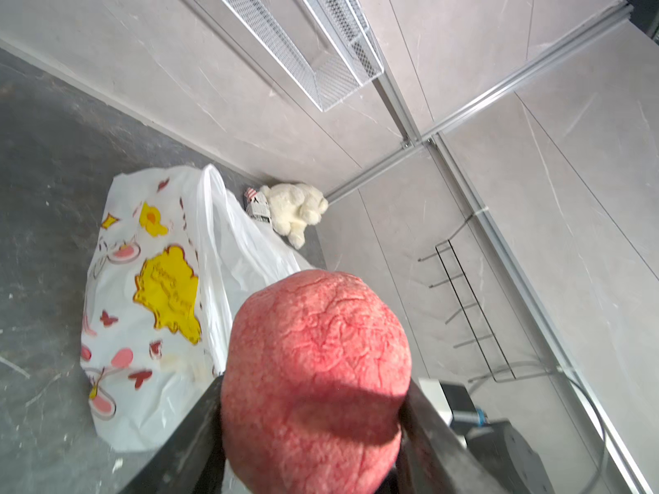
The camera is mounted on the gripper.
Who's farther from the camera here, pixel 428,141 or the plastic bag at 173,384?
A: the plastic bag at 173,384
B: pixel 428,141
B: pixel 428,141
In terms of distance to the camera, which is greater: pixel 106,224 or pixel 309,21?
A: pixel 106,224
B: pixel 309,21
B: pixel 309,21
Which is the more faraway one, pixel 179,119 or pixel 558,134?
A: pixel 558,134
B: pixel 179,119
A: pixel 558,134
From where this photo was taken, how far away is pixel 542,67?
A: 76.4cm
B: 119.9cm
A: 76.4cm
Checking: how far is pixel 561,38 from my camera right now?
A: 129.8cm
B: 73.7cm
B: 73.7cm
